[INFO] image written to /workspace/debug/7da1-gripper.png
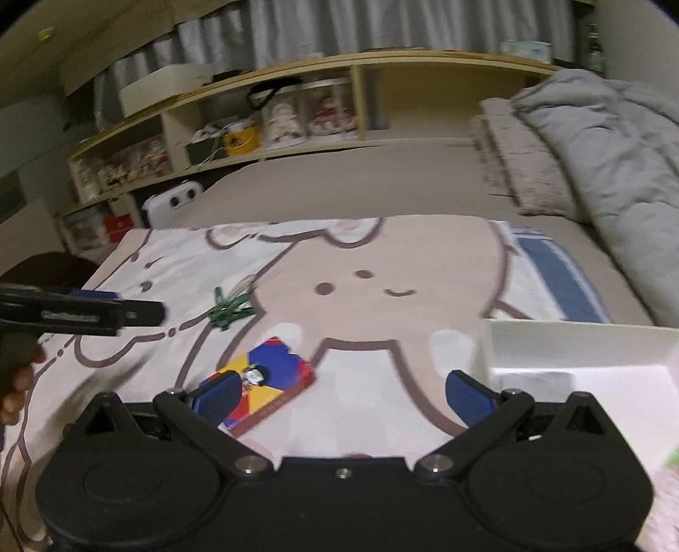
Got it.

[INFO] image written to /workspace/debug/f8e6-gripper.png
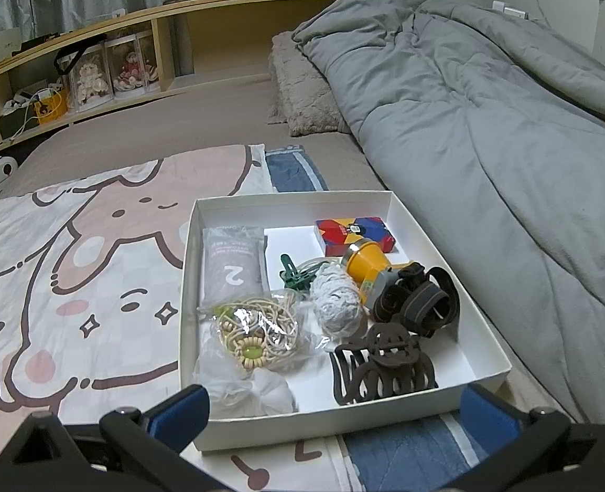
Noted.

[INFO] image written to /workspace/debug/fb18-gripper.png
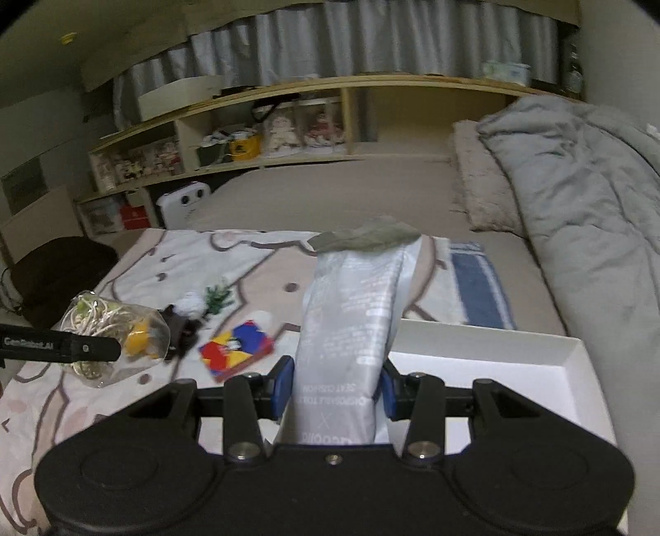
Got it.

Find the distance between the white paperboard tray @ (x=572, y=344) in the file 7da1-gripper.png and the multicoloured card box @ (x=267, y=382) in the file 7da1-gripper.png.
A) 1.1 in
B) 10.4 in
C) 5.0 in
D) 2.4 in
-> B)
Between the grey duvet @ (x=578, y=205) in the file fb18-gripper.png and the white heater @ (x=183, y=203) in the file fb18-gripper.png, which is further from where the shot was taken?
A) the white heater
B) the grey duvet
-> A)
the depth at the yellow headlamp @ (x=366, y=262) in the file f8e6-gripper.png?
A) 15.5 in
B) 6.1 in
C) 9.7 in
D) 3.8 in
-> A)
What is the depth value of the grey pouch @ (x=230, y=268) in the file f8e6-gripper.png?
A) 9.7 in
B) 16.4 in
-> B)
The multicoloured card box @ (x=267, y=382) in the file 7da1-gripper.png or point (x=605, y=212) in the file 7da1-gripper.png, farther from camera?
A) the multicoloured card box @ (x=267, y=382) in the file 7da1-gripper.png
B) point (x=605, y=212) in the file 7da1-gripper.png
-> B)
